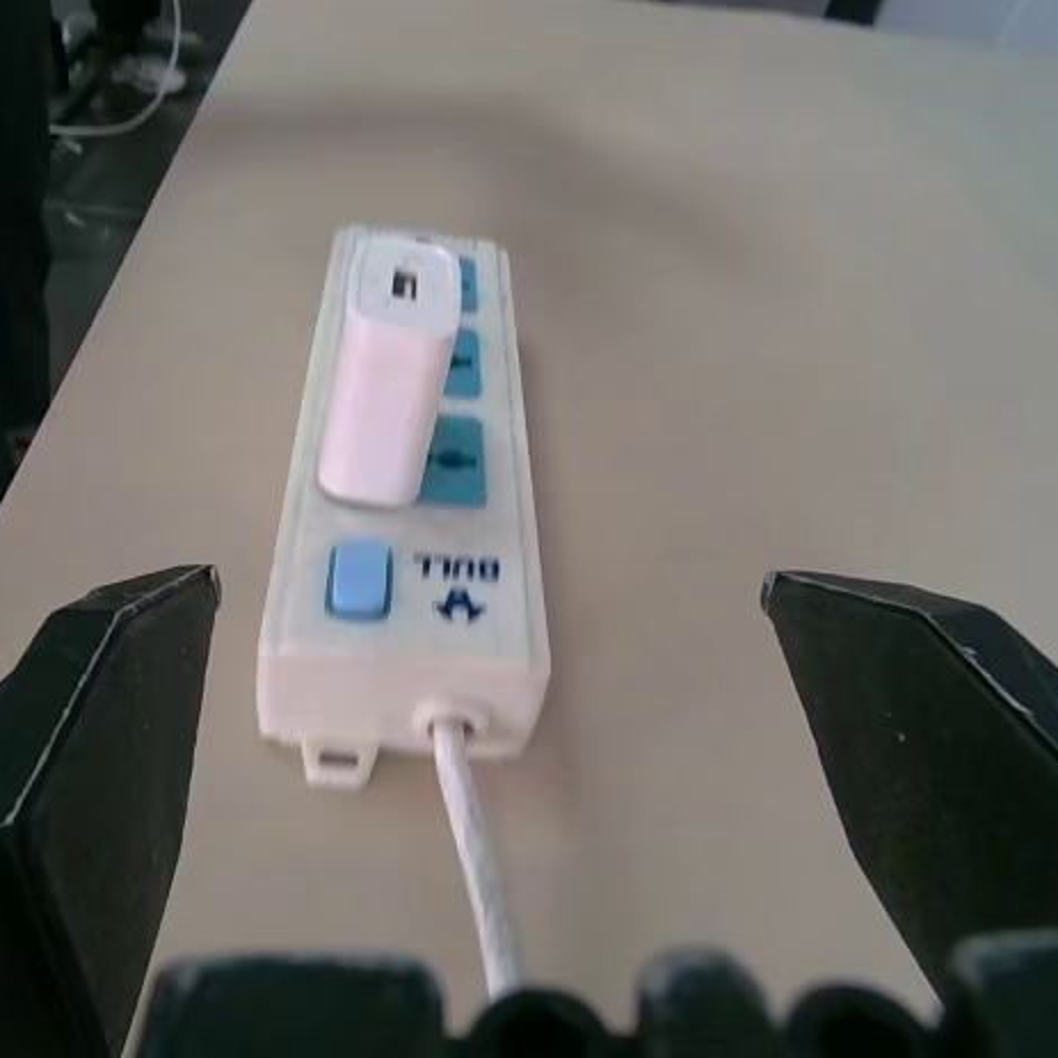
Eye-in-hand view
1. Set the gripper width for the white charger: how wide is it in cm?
2.1 centimeters
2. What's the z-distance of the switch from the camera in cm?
18.1 centimeters
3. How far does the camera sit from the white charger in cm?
17.8 centimeters
